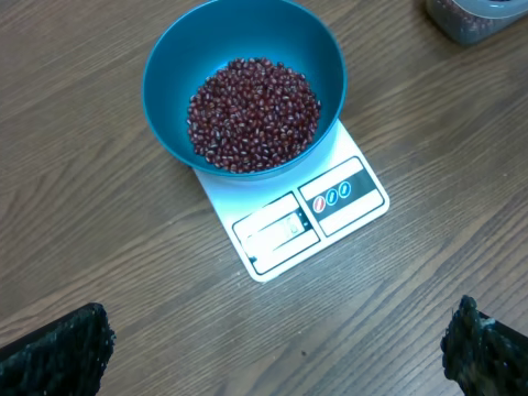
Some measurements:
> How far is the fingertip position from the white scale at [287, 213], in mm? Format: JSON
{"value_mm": 248}
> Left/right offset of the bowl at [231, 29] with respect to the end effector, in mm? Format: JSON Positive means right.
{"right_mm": -51}
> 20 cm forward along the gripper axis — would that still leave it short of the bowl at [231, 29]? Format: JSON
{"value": true}
